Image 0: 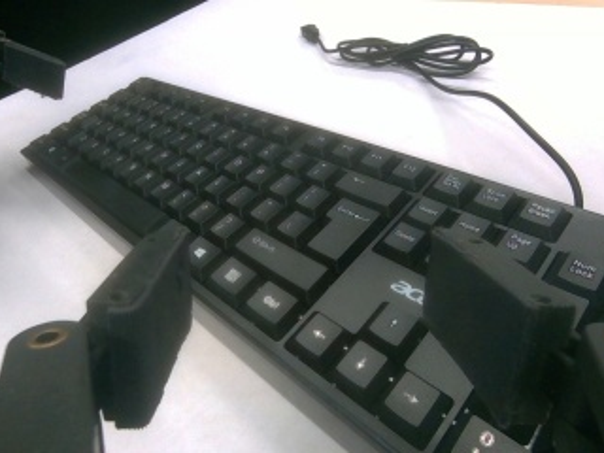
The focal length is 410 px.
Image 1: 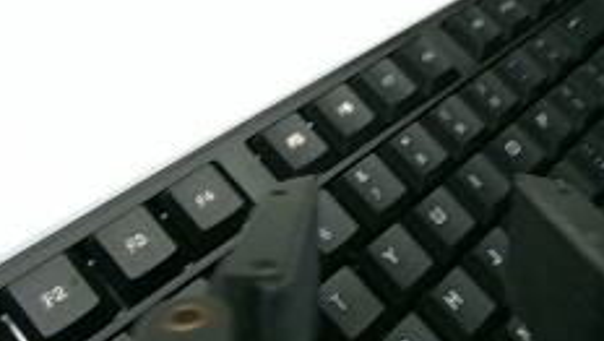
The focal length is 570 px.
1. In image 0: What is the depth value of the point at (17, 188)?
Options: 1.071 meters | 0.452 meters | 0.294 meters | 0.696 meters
0.294 meters
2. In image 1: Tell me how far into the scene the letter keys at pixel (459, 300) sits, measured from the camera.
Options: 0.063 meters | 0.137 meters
0.137 meters
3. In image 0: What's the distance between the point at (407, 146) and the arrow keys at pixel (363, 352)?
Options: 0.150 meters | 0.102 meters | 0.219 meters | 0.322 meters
0.150 meters
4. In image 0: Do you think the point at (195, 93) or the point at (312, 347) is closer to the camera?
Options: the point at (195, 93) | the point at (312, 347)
the point at (312, 347)
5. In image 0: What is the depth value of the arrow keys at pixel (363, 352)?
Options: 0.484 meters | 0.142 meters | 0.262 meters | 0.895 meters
0.142 meters
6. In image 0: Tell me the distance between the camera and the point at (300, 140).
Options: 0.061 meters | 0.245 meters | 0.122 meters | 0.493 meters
0.245 meters
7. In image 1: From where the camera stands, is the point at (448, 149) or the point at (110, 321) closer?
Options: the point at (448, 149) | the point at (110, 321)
the point at (110, 321)
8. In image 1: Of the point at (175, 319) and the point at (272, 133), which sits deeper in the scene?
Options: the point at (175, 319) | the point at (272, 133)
the point at (272, 133)
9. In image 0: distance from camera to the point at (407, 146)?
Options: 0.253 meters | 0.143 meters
0.253 meters
